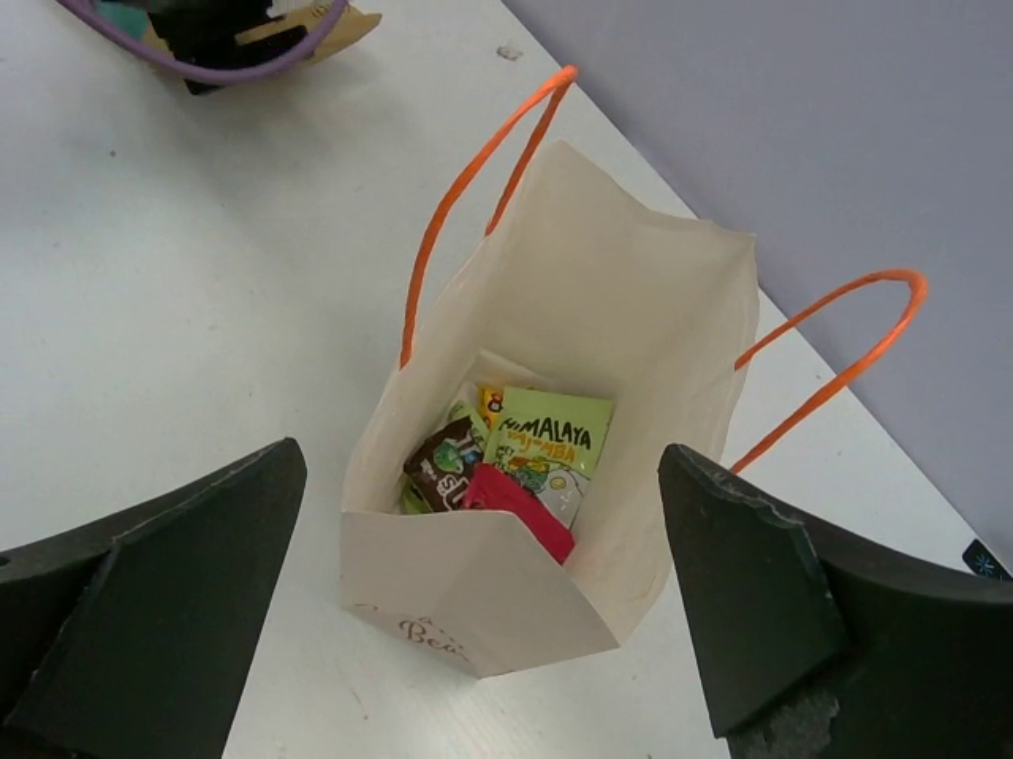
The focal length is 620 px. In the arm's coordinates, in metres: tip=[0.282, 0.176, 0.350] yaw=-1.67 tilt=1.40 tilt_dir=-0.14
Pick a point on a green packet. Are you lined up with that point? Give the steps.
Green packet: at (546, 441)
Spot straight below the gripper: (419, 562)
Gap right in the picture ≈ 0.103 m
Gap up in the picture ≈ 0.129 m
Picture right, in the arm's axes = (cos(yaw), sin(yaw)) = (cos(-1.67), sin(-1.67)) = (-0.099, -0.995)
Picture up, in the arm's axes = (-sin(yaw), cos(yaw)) = (0.995, -0.099)
Move = gap right × picture right + gap up × picture up = 0.103 × (-0.099, -0.995) + 0.129 × (0.995, -0.099) = (0.118, -0.115) m
New position = tip + move = (0.282, 0.176) + (0.118, -0.115) = (0.400, 0.061) m
Length of the move = √(0.118² + (-0.115)²) = 0.165 m
Lined up (within 0.02 m)? 0.165 ≥ 0.02, so no
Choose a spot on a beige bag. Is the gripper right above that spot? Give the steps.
Beige bag: at (603, 296)
Spot straight below the gripper: (419, 562)
Gap right in the picture ≈ 0.099 m
Gap up in the picture ≈ 0.168 m
Picture right, in the arm's axes = (cos(yaw), sin(yaw)) = (cos(-1.67), sin(-1.67)) = (-0.099, -0.995)
Picture up, in the arm's axes = (-sin(yaw), cos(yaw)) = (0.995, -0.099)
Move = gap right × picture right + gap up × picture up = 0.099 × (-0.099, -0.995) + 0.168 × (0.995, -0.099) = (0.157, -0.115) m
New position = tip + move = (0.282, 0.176) + (0.157, -0.115) = (0.439, 0.061) m
Length of the move = √(0.157² + (-0.115)²) = 0.195 m
Lined up (within 0.02 m)? 0.195 ≥ 0.02, so no
